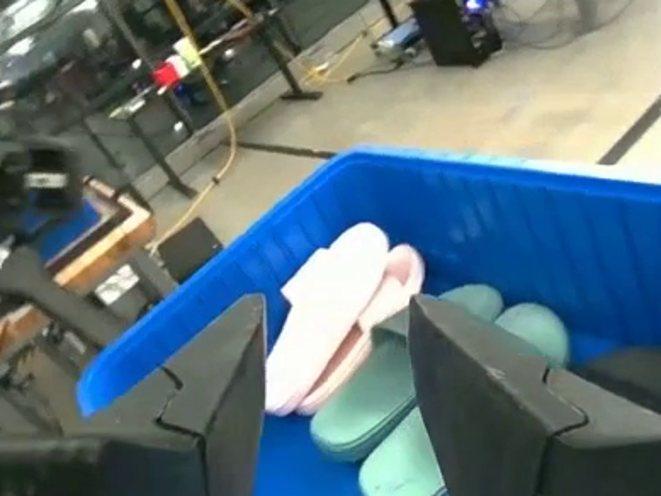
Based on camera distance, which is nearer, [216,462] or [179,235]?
[216,462]

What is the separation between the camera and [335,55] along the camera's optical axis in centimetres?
510.1

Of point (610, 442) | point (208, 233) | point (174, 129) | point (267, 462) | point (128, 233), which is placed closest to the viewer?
point (610, 442)

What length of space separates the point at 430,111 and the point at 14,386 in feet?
8.51

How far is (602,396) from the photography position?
68 mm

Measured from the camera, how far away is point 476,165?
54.6 cm

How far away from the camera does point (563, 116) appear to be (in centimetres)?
252.9

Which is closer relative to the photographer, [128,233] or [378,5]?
[128,233]

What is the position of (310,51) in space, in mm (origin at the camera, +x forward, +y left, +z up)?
(5070, 195, 1833)

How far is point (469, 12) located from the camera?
328.9cm

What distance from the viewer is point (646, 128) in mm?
2173

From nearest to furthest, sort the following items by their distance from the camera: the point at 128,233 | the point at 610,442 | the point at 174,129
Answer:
the point at 610,442 → the point at 128,233 → the point at 174,129

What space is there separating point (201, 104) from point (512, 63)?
8.829ft

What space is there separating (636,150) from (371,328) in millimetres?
1910

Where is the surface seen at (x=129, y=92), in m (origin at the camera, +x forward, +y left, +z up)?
(4.494, 1.688, 1.309)

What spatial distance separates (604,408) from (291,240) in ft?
2.09

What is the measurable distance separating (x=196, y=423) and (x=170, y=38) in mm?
4994

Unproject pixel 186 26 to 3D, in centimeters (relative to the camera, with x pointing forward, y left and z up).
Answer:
(451.3, 122.2, 187.5)

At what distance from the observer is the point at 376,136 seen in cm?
342.1

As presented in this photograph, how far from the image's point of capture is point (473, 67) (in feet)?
11.37

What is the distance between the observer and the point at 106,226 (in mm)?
1758

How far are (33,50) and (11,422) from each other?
3.55 metres

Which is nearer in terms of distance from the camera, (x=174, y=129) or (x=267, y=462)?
(x=267, y=462)
